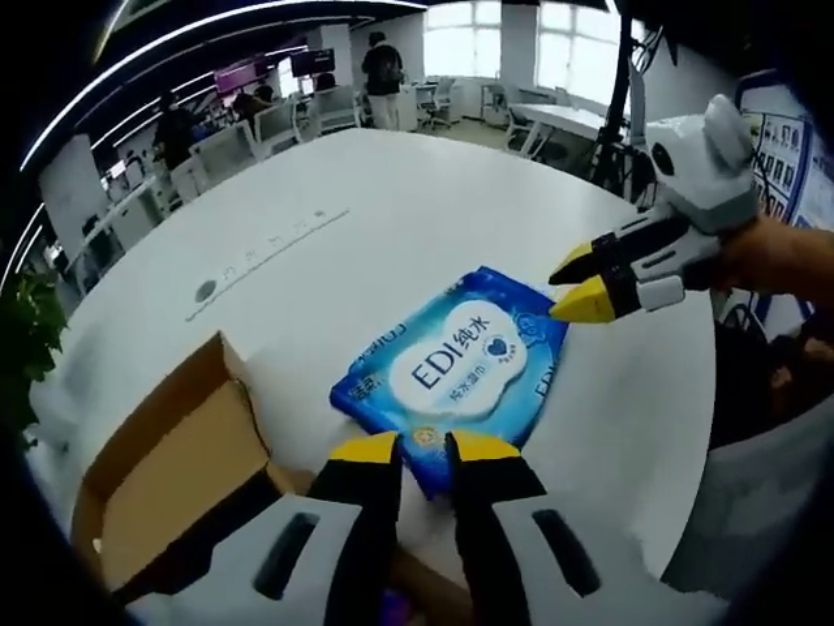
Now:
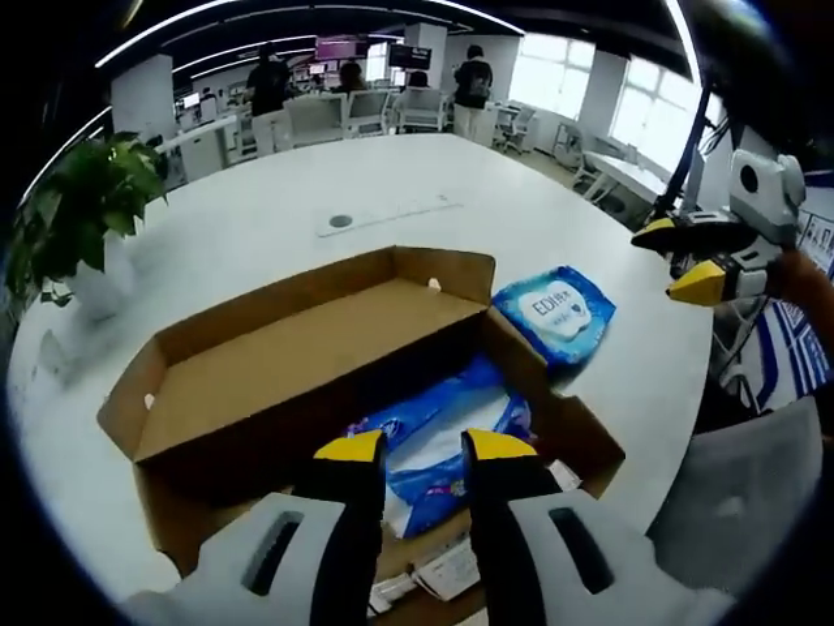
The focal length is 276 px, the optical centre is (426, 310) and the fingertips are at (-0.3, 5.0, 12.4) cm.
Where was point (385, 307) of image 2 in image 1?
[213, 432]
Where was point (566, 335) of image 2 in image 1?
[475, 413]
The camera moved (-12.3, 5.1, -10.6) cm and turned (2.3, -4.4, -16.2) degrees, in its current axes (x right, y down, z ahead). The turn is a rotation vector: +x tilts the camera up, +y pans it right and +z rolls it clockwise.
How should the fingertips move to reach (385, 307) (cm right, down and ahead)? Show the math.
Match in image 1: (213, 432)
Lens distortion: too large to triangulate
Depth by eye ≈ 23.8 cm
Right of the camera = (x - centre x) * depth / focal length = (385 - 426) * 23.8 / 276 = -3.5 cm
Down from the camera = (y - centre y) * depth / focal length = (307 - 310) * 23.8 / 276 = -0.3 cm
Offset = (right, down, depth) - fingertips = (-3.5, -0.3, 23.8) - (-0.3, 5.0, 12.4) = (-3.2, -5.3, 11.4) cm
Is that point where the fingertips would close? no
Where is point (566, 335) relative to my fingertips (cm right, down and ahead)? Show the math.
Match in image 1: (475, 413)
Lens distortion: small
Corrected for the turn = (475, 413) rotated by (-2.3, 4.4, 16.2) degrees = (465, 440)
Shift in y = 440 - 335 = 105 px
Pixels from centre = 440 - 310 = 130 px
Depth = (focal length * move down - pixels from centre * move ahead) / shift = (276 * 5.1 - 130 * (-10.6)) / 105 = (1407.6 - (-1378)) / 105 = 2785.6 / 105 = 26.5 cm
Right of the camera ≈ 14.7 cm
Down from the camera ≈ 2.7 cm
Offset = (right, down, depth) - fingertips = (14.7, 2.7, 26.5) - (-0.3, 5.0, 12.4) = (15.0, -2.3, 14.1) cm
Is that point where the fingertips would close? no
